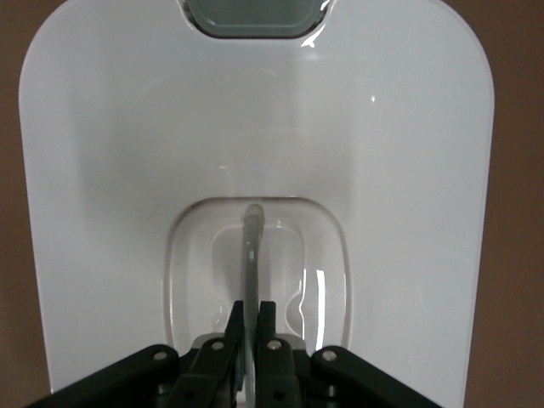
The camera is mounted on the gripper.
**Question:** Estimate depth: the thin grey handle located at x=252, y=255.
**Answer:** about 15.8 centimeters

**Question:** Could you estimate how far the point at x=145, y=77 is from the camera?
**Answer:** about 14.9 centimeters

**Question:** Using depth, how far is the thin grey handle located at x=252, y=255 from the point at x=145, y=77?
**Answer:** about 9.6 centimeters

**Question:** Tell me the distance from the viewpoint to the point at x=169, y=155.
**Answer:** about 15.7 centimeters

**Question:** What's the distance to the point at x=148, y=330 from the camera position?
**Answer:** about 17.3 centimeters

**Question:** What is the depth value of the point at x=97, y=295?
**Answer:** about 16.7 centimeters

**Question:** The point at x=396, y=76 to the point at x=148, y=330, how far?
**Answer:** about 17.7 centimeters

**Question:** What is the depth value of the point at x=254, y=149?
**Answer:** about 15.7 centimeters

